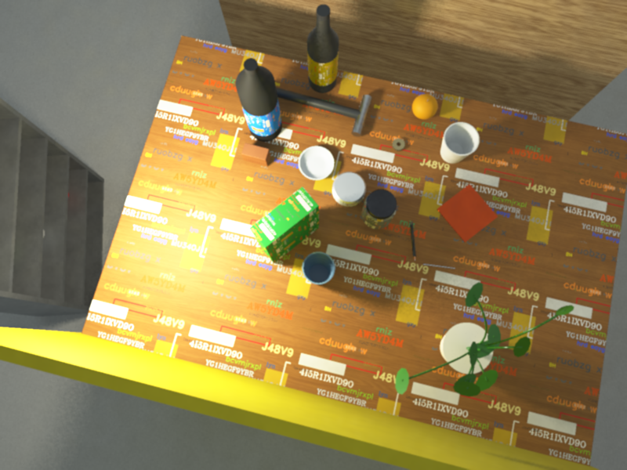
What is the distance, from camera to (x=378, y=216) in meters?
1.229

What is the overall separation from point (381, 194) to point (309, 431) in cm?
65.1

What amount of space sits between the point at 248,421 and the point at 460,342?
60.6cm

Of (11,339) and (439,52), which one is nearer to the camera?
(11,339)

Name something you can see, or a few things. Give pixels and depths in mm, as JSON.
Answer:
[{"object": "hammer", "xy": [332, 107], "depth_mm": 1378}, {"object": "box", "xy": [287, 225], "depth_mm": 1120}, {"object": "bowl", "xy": [316, 163], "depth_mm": 1367}, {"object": "cup", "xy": [318, 268], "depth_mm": 1308}]

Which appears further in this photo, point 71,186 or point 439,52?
point 71,186

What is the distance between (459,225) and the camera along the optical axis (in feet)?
4.357

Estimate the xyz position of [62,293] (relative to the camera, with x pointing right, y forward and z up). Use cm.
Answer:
(-82.8, 172.6, -19.2)

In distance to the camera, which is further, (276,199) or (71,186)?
(71,186)

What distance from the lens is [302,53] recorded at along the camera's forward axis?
189.9 centimetres

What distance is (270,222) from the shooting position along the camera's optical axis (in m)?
1.121

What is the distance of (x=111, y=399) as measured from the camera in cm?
195.6

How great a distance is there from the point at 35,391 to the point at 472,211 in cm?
170.5

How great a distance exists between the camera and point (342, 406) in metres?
1.138

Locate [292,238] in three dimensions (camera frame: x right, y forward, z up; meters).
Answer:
(-0.048, 1.221, -0.008)

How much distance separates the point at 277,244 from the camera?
116.1 cm

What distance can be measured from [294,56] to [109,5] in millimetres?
979

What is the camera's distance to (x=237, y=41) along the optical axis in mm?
1931
